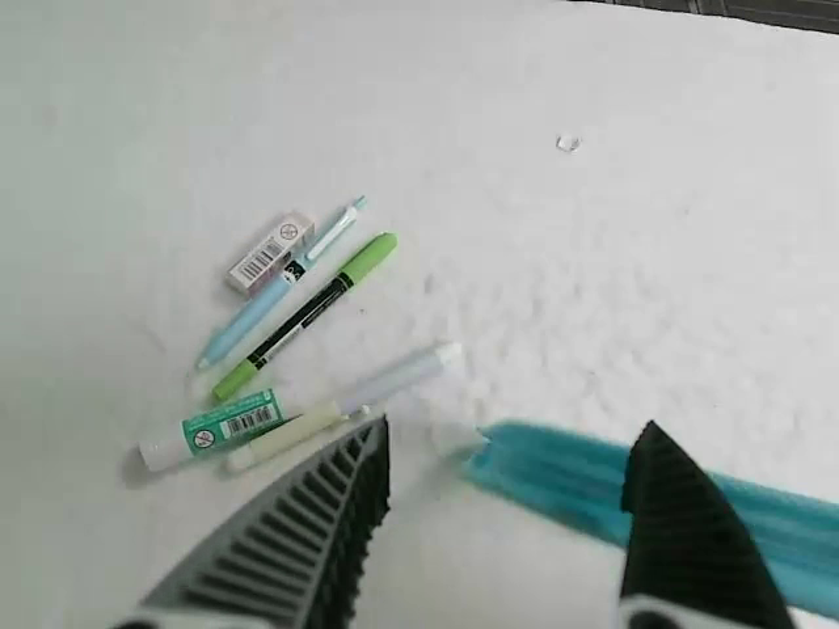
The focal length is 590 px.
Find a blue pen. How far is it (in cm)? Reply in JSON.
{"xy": [219, 346], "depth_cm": 33.3}
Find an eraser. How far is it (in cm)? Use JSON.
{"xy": [290, 235], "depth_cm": 35.6}
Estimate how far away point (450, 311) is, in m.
0.36
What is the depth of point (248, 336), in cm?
34.3
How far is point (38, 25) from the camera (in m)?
0.41
